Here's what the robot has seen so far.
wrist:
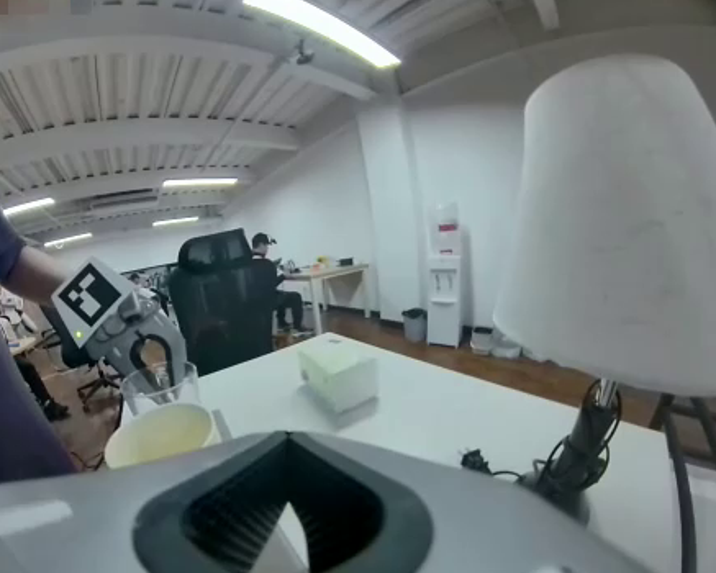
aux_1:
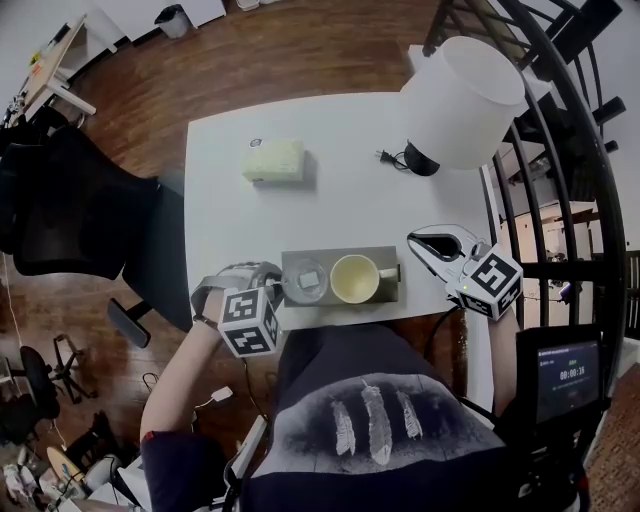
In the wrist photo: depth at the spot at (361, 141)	2.83m
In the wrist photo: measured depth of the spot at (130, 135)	1.84m
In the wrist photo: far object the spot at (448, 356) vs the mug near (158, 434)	The spot at (448, 356)
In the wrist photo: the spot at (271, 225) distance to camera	4.46m
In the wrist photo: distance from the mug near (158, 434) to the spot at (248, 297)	0.91m
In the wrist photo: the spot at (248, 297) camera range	1.00m
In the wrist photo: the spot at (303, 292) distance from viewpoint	3.86m
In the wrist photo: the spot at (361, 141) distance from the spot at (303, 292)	2.29m
